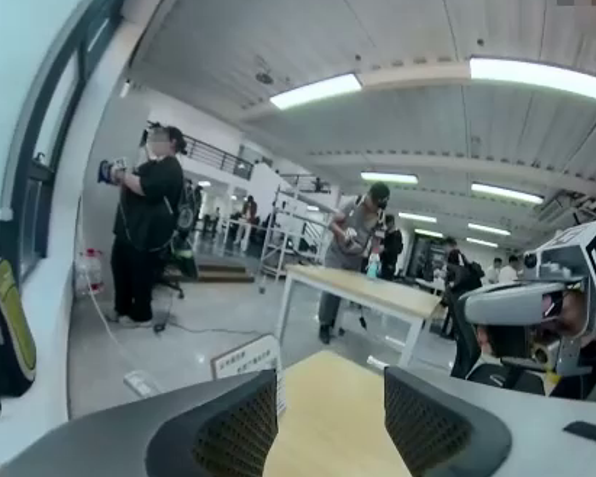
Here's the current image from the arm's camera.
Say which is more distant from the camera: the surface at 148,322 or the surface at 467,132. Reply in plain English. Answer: Of the surface at 148,322 and the surface at 467,132, the camera is farther from the surface at 467,132.
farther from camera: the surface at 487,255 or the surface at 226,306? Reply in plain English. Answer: As for the surface at 487,255 and the surface at 226,306, the farther away is the surface at 487,255.
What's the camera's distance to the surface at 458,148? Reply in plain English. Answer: From the viewpoint of this photo, the surface at 458,148 is 270 cm away.
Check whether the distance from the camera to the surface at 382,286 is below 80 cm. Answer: no
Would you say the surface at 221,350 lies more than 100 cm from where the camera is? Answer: yes
